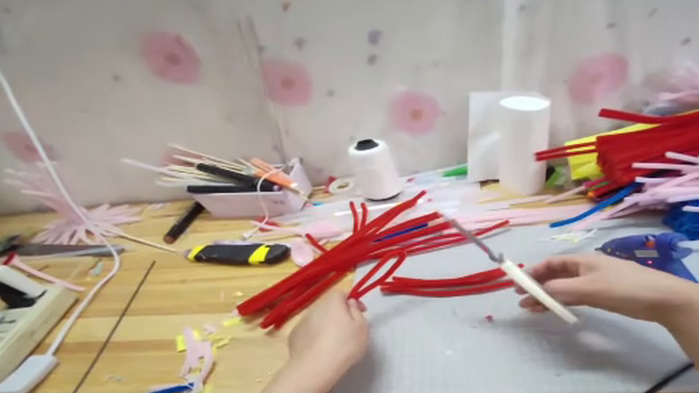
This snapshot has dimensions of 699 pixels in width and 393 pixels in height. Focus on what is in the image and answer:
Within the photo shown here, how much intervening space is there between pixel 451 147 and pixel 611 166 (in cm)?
23.8

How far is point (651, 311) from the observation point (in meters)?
0.27

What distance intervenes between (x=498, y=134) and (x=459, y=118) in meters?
0.07

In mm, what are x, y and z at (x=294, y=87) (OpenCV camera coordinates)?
(-66, -178, 667)

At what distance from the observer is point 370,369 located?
0.37m

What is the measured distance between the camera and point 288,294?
482 millimetres

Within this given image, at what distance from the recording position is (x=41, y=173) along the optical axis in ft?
2.38

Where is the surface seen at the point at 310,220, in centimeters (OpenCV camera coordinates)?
(-5.5, 4.8, 64.8)

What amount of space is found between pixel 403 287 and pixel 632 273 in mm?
236

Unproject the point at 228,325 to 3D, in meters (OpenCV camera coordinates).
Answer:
(-0.138, 0.190, 0.475)

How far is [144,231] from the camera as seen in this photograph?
745 millimetres

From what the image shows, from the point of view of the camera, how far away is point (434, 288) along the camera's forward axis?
0.45 metres

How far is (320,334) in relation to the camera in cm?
33.2

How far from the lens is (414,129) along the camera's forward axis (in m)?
0.68

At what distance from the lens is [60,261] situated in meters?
0.71

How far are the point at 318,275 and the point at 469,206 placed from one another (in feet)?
0.81

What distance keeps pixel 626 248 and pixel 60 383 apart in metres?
0.62

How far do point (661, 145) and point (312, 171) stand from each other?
0.49 meters
